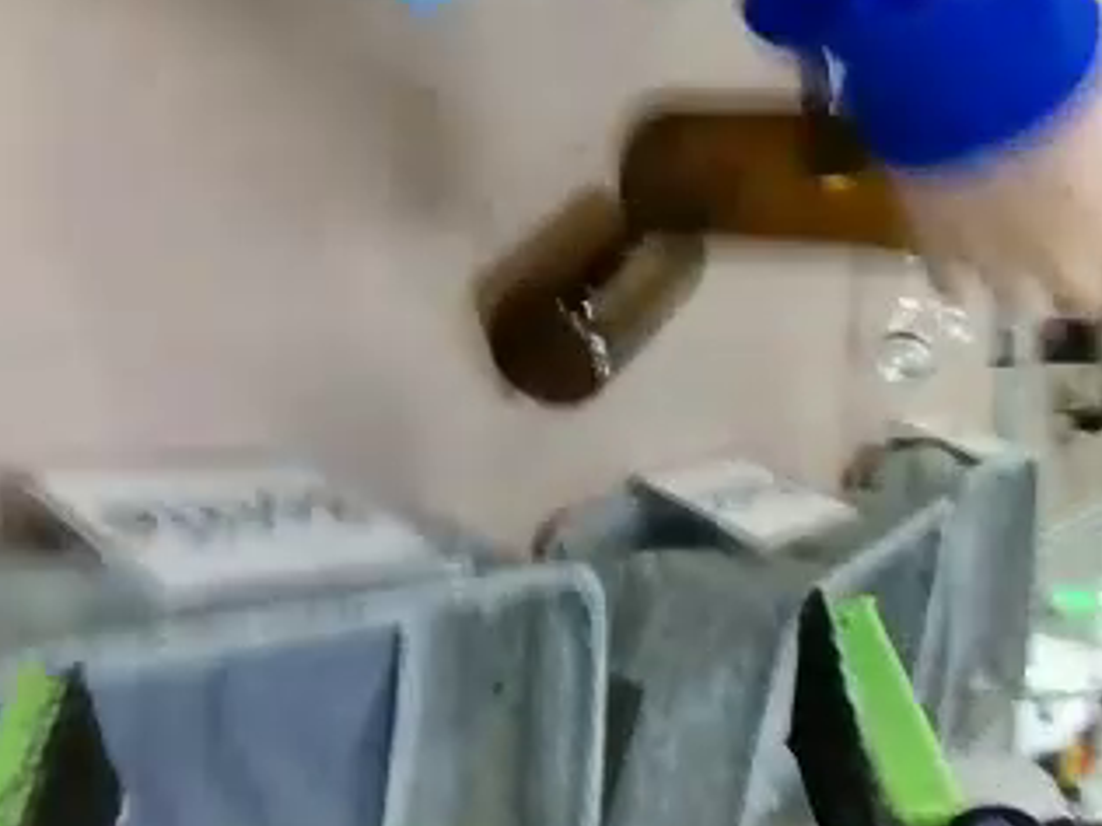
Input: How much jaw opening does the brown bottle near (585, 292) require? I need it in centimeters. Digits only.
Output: 8.3
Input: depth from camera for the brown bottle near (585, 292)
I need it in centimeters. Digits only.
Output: 50.7
